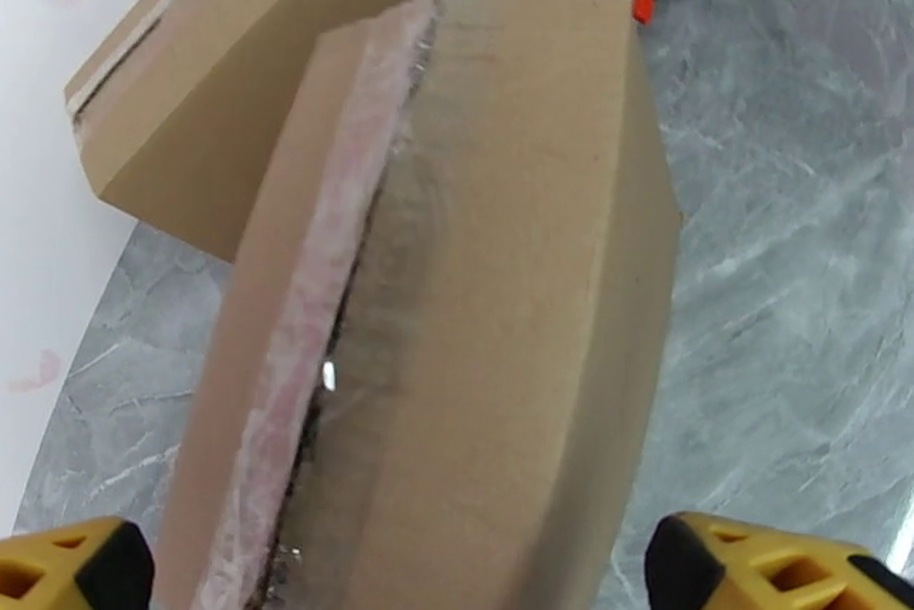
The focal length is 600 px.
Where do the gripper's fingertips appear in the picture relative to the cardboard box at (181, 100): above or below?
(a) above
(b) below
b

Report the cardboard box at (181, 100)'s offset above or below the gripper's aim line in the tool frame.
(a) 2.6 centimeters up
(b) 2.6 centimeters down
a

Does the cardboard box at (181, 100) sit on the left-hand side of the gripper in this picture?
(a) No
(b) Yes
b

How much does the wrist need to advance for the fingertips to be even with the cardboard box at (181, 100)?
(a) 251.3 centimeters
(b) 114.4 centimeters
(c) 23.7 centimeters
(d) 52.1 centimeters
c

